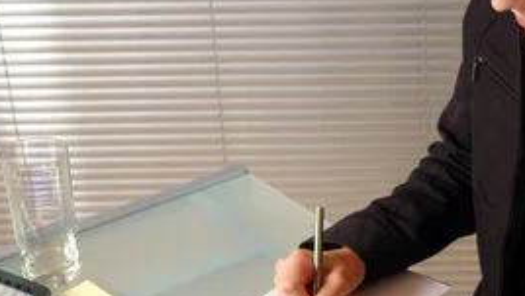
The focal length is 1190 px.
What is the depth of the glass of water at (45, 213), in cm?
152.1
